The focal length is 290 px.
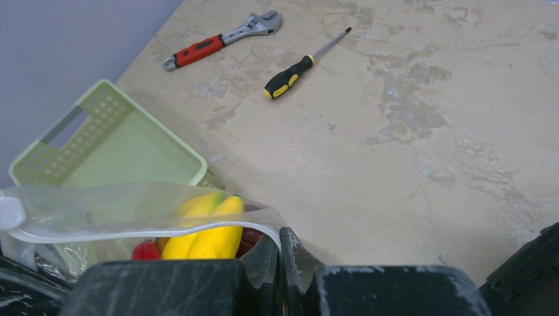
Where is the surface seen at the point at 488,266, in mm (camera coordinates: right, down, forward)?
(232, 120, 321)

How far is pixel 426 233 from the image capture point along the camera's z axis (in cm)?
35.1

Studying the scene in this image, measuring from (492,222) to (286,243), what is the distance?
338mm

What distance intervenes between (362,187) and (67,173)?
519 mm

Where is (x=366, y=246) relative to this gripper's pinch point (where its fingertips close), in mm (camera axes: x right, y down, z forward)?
(106, 71, 214)

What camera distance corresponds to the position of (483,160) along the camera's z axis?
369mm

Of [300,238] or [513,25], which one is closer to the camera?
[300,238]

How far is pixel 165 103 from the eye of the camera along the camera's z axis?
1.800 feet

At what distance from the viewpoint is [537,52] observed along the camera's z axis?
41.2cm

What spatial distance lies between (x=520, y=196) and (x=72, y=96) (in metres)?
0.77

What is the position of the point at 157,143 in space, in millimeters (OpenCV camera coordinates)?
(-226, -32, 509)

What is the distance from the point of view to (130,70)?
615 mm

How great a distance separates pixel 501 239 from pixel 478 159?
10.2 centimetres

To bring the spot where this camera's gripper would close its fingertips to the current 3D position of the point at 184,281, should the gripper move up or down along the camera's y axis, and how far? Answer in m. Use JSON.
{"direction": "up", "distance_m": 0.022}

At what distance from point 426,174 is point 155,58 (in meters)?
0.57

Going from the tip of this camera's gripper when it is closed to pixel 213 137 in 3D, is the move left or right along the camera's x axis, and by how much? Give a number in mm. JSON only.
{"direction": "left", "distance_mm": 118}

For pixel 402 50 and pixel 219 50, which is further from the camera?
pixel 219 50

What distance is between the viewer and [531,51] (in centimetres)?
41.5

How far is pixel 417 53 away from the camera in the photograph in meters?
0.46

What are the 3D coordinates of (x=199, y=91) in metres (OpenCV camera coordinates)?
(-0.161, -0.132, 0.539)

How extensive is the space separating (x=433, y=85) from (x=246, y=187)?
0.32 meters

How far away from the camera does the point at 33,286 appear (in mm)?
148

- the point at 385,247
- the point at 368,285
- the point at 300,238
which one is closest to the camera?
the point at 368,285

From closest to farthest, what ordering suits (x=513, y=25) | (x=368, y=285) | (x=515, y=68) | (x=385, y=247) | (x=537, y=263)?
(x=368, y=285) → (x=537, y=263) → (x=385, y=247) → (x=515, y=68) → (x=513, y=25)

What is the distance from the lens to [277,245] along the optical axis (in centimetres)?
11.0

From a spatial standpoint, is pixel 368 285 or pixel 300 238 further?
pixel 300 238

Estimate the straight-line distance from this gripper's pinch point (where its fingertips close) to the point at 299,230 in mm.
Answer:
250
